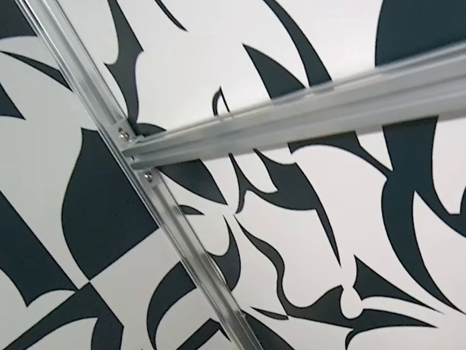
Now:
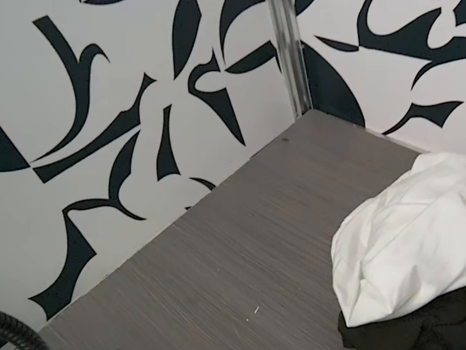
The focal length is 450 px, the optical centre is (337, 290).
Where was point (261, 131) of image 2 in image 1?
out of view
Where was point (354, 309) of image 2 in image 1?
out of view
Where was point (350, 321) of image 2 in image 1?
out of view
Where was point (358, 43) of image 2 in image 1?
[286, 313]
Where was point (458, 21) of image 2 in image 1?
[362, 296]
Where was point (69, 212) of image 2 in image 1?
out of view
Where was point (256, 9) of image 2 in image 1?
[188, 298]
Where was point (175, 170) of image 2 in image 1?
out of view
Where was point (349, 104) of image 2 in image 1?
out of view
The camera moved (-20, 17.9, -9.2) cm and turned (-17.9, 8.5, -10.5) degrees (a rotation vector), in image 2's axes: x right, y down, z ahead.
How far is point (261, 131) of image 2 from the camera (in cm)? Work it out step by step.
Match in image 1: out of view, so can't triangulate
Depth by eye ≈ 89.1 cm
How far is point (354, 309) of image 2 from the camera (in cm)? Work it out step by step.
Match in image 1: out of view, so can't triangulate
Depth by eye ≈ 49.4 cm
